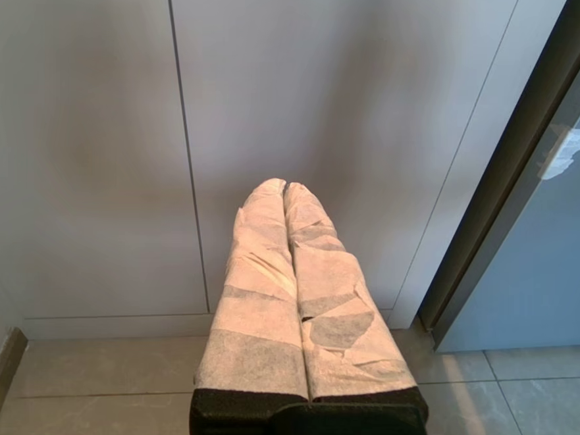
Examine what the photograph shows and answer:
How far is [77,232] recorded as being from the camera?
83.2 cm

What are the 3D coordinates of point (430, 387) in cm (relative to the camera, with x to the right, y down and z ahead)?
(34.2, 42.2, 110.9)

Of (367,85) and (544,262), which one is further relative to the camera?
(544,262)

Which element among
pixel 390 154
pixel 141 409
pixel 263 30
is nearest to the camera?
pixel 263 30

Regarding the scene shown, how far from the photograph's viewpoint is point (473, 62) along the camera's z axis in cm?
67.7

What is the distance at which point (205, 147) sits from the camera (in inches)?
28.51

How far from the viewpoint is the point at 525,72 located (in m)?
0.702

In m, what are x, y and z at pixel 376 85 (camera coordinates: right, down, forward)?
(0.129, -0.202, 0.683)

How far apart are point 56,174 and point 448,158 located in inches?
27.43

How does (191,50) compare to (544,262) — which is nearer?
(191,50)

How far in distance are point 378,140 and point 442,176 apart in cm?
16.3

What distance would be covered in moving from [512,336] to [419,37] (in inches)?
32.91

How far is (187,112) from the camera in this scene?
26.43 inches

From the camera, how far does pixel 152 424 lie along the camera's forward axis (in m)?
0.991

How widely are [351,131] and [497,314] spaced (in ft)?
2.005

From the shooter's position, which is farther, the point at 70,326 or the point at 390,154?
the point at 70,326

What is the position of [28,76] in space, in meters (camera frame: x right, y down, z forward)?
(-0.380, -0.206, 0.592)

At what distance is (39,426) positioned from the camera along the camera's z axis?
37.81 inches

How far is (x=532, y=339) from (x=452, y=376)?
0.226 metres

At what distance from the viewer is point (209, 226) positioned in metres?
0.861

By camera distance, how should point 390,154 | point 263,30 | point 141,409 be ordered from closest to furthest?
point 263,30
point 390,154
point 141,409

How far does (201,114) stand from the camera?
67.7 centimetres

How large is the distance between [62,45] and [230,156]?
0.998 ft
